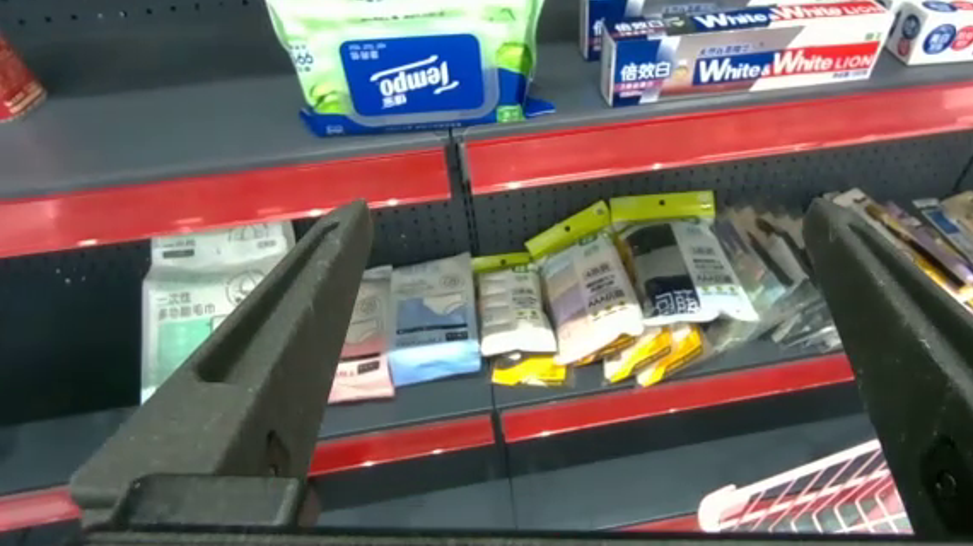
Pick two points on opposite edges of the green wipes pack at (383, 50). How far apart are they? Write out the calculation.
Actual size ~ 17.0 cm
Opposite edges: (290, 54), (534, 44)
Apparent size = sqrt((534 - 290)**2 + (54 - 44)**2) = 244 px
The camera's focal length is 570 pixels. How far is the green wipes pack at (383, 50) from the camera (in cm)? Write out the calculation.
Distance from the camera = focal length * actual size / apparent size = 570 * 17.0 / 244 = 39.7 cm
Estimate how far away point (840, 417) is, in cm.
106.7
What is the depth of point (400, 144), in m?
0.43
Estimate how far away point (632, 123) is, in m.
0.44
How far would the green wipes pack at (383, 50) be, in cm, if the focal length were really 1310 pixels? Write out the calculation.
Distance from the camera = focal length * actual size / apparent size = 1310 * 17.0 / 244 = 91.3 cm
